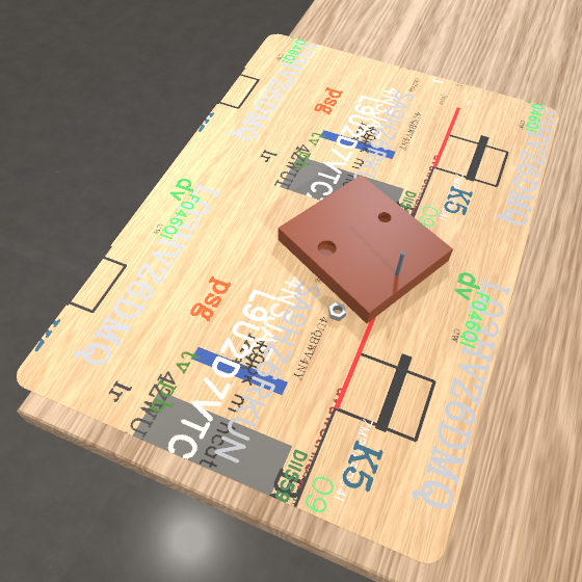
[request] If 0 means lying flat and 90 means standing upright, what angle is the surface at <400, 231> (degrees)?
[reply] 0 degrees
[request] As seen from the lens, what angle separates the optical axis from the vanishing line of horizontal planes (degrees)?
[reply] 56 degrees
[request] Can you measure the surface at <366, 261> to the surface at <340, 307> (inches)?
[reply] 2.3 inches
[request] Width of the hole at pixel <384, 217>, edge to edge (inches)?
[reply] 0.6 inches
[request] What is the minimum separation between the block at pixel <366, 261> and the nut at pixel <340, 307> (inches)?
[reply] 0.2 inches
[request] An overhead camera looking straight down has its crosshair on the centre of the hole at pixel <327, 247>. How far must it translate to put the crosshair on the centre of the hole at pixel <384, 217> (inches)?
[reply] 3.1 inches
